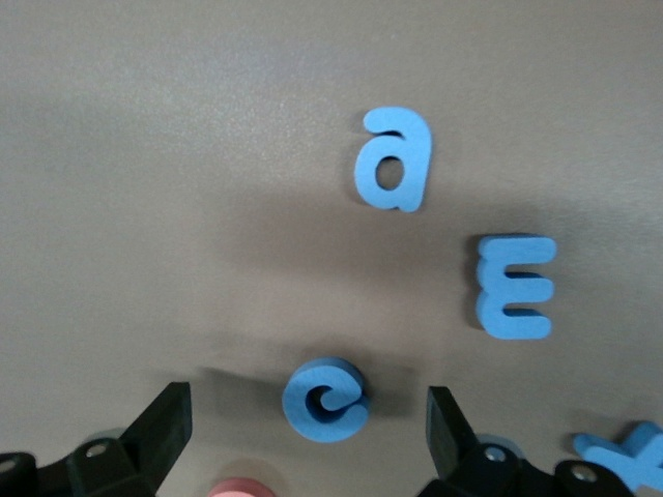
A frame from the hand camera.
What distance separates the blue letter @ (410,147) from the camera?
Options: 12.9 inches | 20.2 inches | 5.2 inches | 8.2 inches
5.2 inches
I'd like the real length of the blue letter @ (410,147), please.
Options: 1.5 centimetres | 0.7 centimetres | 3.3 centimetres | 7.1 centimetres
3.3 centimetres
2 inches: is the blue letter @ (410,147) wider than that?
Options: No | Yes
No
